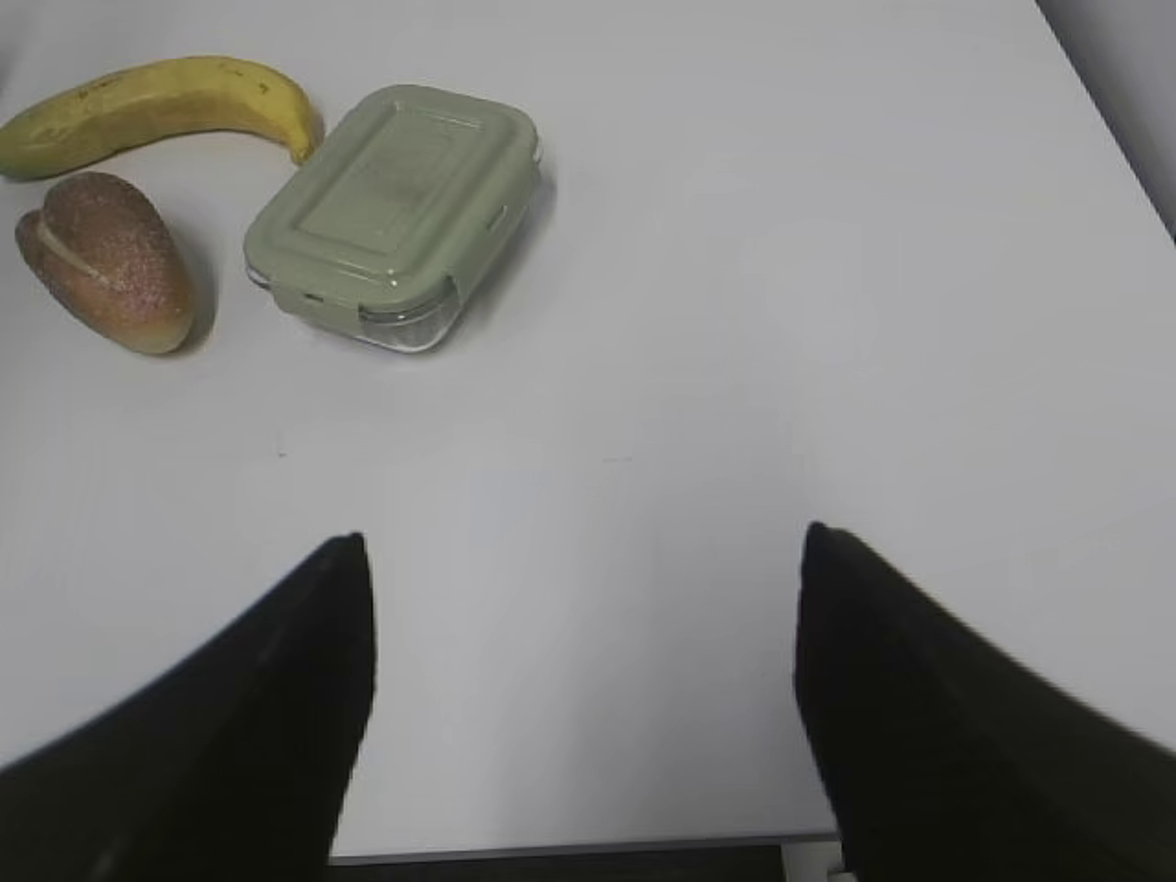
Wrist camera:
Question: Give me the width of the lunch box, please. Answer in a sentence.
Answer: I'd put it at 10.2 centimeters.

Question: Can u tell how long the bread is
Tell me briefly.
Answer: around 9.5 centimeters

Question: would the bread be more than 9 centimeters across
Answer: No.

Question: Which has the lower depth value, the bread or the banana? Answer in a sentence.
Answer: The bread is closest.

